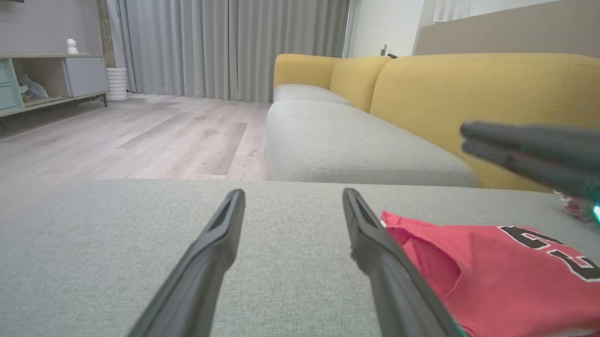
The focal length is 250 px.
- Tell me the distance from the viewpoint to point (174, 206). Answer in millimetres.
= 319
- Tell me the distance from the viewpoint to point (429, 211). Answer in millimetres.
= 362
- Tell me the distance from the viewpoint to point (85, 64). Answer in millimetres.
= 2102
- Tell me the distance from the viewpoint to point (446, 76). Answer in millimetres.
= 957
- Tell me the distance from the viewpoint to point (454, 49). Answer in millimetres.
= 1346
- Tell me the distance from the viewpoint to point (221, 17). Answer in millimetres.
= 3226
